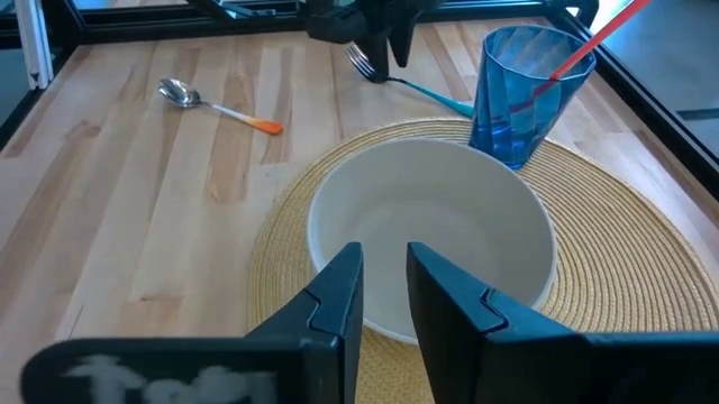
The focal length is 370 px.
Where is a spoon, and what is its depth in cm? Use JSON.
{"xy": [208, 103], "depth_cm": 44.2}
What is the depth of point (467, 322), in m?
0.065
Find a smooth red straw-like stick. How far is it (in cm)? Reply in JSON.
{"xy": [595, 39], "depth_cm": 22.2}
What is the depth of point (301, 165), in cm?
37.9
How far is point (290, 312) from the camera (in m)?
0.065
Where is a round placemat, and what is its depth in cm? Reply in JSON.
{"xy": [629, 269], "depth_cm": 29.8}
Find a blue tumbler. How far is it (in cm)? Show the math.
Location: (522, 95)
Endpoints: (481, 61), (559, 116)
Span in pixels = sqrt((559 - 481)^2 + (116 - 61)^2) = 95 px
Actual span: about 8.2 cm
Depth = focal length * actual span / span in pixels = 370 * 8.2 / 95 = 31.9 cm
